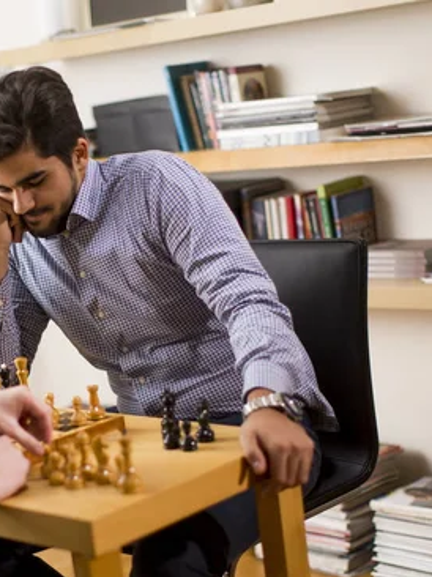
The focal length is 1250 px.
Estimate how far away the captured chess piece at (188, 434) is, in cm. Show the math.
Edges: (189, 420), (189, 451)
Real size ≈ 4.5 cm
Apparent size = 451 − 420 = 31 px
Distance = focal length × real size ÷ apparent size = 1250 × 4.5 ÷ 31 = 181.5 cm
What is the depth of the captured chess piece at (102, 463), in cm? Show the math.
Edges: (99, 435), (105, 484)
Real size ≈ 6.8 cm
Apparent size = √((105 − 99)² + (484 − 435)²) = 49 px
Distance = focal length × real size ÷ apparent size = 1250 × 6.8 ÷ 49 = 173.5 cm
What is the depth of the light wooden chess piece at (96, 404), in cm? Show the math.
Edges: (89, 384), (98, 419)
Real size ≈ 5.9 cm
Apparent size = √((98 − 89)² + (419 − 384)²) = 36 px
Distance = focal length × real size ÷ apparent size = 1250 × 5.9 ÷ 36 = 204.9 cm
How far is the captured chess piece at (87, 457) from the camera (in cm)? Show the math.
Edges: (82, 433), (90, 482)
Real size ≈ 7.0 cm
Apparent size = √((90 − 82)² + (482 − 433)²) = 50 px
Distance = focal length × real size ÷ apparent size = 1250 × 7.0 ÷ 50 = 175.0 cm
